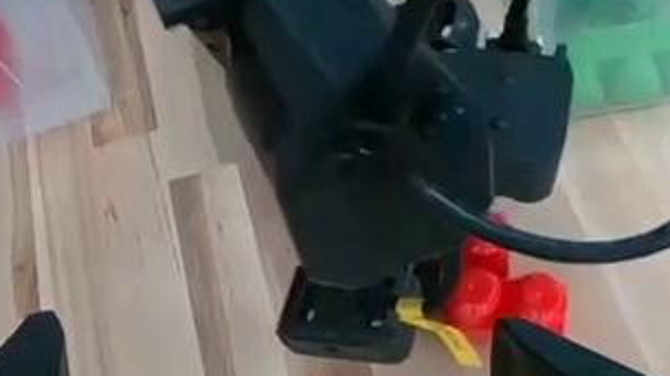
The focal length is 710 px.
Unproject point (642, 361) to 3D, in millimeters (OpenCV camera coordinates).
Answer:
(156, 88, 364)

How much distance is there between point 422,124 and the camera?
0.172m

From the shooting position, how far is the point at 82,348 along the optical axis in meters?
0.393

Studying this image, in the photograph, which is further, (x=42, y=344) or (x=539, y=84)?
(x=539, y=84)

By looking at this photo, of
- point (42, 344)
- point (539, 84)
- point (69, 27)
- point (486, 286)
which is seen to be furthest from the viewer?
point (69, 27)

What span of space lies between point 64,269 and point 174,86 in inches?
5.50

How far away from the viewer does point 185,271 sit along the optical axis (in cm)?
40.9

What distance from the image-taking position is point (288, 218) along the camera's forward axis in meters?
0.181

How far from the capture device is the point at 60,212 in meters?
0.435

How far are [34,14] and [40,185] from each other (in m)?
0.120

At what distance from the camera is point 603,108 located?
428 millimetres

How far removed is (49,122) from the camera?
18.10 inches

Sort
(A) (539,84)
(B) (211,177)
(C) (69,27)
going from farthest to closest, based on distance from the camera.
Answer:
(B) (211,177) → (C) (69,27) → (A) (539,84)

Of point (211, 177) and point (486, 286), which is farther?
point (211, 177)

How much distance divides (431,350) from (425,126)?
0.228 meters

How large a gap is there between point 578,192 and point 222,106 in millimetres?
224

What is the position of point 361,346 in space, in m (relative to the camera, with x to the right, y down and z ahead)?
(0.010, 0.060, 0.269)

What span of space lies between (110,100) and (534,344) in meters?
0.420

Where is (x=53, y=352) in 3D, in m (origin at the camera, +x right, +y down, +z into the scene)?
(-0.034, 0.020, 0.084)

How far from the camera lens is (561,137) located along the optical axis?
0.258 metres

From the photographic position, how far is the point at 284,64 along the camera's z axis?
181 millimetres

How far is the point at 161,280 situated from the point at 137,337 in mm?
36

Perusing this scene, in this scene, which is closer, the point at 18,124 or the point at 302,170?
the point at 302,170
